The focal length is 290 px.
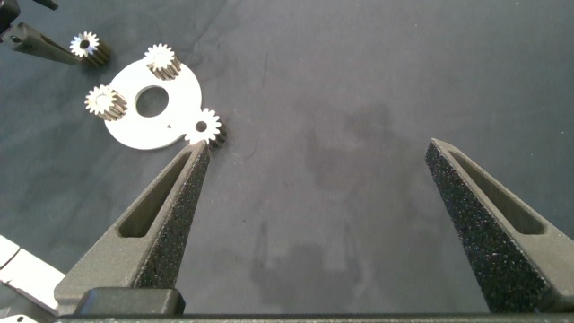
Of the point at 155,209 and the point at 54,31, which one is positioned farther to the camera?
the point at 54,31

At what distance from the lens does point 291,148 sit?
0.393m

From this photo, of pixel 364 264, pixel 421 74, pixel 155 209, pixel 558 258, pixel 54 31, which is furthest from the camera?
pixel 54 31

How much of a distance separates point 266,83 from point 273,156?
10.9 cm

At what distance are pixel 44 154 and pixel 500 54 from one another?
26.20 inches

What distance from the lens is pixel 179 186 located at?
3.78 inches

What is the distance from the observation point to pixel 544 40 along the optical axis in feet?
1.372

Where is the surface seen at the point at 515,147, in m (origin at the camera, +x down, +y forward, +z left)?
(-0.019, 0.381, -0.296)

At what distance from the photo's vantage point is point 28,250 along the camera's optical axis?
0.375 m

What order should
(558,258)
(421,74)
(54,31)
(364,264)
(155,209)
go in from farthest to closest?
(54,31) → (421,74) → (364,264) → (155,209) → (558,258)

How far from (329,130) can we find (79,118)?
35.9cm

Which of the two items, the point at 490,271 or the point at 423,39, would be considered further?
the point at 423,39

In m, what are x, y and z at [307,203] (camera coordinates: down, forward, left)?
(0.053, 0.374, -0.021)

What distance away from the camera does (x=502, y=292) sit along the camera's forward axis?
79 millimetres

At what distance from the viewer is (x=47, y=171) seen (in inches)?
15.76

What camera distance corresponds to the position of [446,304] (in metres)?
0.338

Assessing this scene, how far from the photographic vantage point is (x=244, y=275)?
1.166 ft

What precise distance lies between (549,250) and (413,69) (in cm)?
39.2

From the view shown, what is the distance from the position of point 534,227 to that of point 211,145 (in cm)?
36.2

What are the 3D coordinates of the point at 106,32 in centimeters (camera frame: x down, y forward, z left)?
(-20.2, 45.2, 28.9)

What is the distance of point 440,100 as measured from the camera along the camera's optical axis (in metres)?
0.401

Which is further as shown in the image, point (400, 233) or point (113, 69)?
point (113, 69)

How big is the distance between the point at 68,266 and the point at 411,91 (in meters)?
0.508
